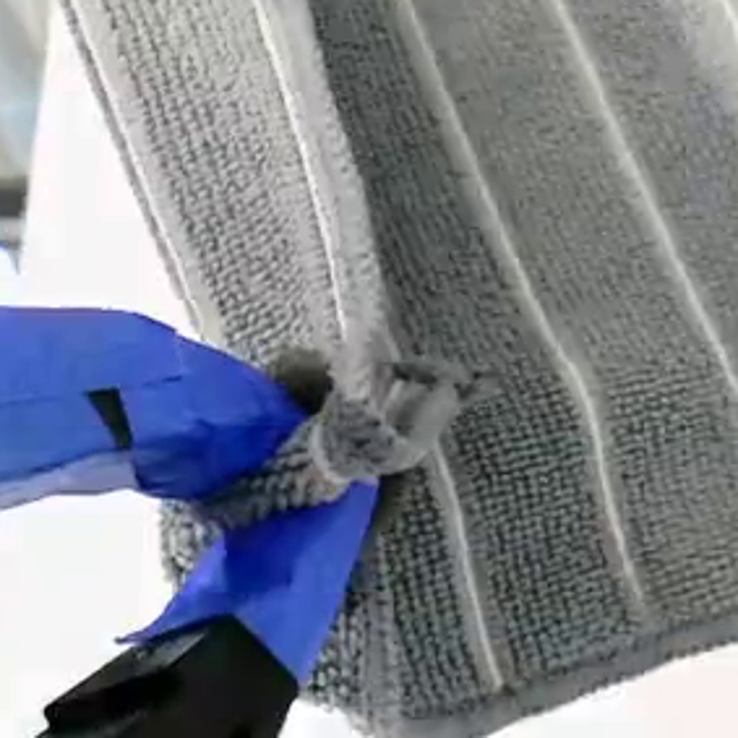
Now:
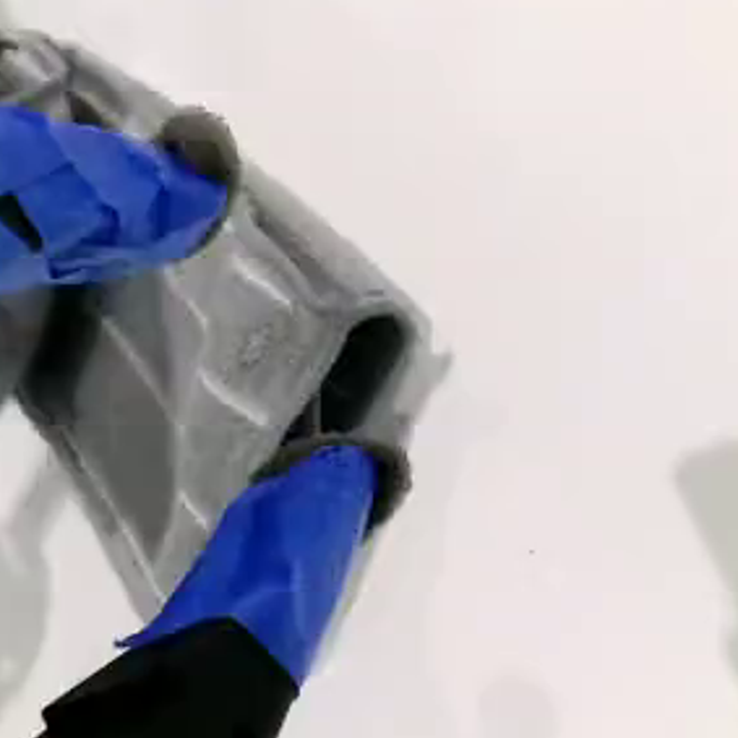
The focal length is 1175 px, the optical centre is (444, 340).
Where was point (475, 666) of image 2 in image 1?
out of view
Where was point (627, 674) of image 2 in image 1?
out of view
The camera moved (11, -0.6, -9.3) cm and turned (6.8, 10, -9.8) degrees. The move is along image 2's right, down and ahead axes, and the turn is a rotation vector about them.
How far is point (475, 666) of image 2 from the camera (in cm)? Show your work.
In image 1: out of view, so can't triangulate
Depth ~ 23.1 cm
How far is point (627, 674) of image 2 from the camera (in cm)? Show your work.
In image 1: out of view, so can't triangulate
Depth ~ 21.1 cm
